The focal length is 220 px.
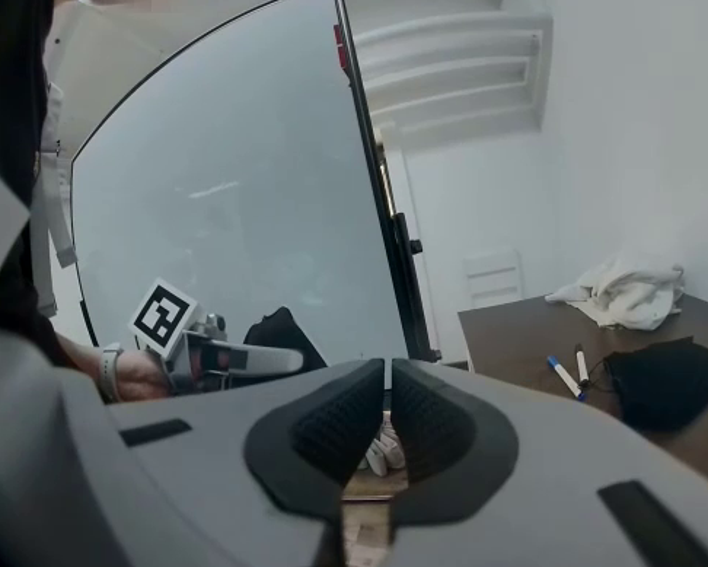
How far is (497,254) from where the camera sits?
1191 mm

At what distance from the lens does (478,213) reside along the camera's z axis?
117.7cm

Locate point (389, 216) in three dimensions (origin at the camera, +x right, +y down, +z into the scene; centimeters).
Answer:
(5.5, -10.5, 33.1)

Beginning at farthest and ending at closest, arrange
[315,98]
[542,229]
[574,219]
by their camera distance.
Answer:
[542,229]
[574,219]
[315,98]

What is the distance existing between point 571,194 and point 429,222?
0.88m

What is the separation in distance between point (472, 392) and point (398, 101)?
1599 mm

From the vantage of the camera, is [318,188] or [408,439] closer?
[408,439]

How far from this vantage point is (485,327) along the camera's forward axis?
65.6cm

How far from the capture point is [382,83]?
0.98m

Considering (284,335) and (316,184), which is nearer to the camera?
(284,335)

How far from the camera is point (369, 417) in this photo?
100 mm

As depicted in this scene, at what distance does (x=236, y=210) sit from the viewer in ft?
1.24

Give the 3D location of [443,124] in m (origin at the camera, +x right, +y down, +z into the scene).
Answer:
(0.548, -1.018, 1.110)

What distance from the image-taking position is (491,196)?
3.689ft

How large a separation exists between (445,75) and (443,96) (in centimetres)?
14.9

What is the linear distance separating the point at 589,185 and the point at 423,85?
1135 mm

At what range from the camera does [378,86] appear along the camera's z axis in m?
1.01

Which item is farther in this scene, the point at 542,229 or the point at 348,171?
the point at 542,229

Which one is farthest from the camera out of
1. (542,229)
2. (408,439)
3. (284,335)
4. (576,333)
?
(542,229)

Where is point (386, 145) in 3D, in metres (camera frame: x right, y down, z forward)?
(0.192, -0.904, 1.256)

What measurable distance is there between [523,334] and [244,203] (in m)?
0.78

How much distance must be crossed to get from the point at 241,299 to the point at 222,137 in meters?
0.31

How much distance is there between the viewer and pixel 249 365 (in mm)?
213
